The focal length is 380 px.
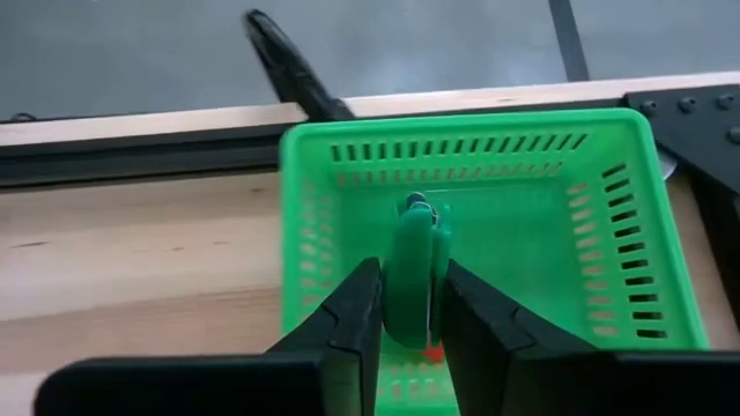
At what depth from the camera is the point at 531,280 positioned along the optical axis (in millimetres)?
188

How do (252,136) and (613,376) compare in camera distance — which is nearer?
(613,376)

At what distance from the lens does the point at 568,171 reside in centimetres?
19.3

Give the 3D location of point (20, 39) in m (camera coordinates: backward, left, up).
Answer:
(-1.025, 0.987, 0.463)

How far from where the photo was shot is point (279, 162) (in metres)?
0.203

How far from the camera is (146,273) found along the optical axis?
196 mm

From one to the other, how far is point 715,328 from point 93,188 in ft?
1.100

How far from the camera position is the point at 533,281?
0.188 m

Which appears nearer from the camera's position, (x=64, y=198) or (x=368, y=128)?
(x=368, y=128)

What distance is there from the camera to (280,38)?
0.194 meters

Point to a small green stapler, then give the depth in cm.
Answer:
[414,270], 9.3 cm

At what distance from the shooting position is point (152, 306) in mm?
192

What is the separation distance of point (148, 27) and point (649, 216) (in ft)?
4.168

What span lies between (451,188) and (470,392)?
0.135m

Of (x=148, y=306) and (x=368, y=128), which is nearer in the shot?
(x=368, y=128)

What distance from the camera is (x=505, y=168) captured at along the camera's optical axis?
0.191m

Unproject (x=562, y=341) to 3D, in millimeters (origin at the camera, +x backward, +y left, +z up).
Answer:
(-62, -30, -22)

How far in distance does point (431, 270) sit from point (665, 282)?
11.0cm
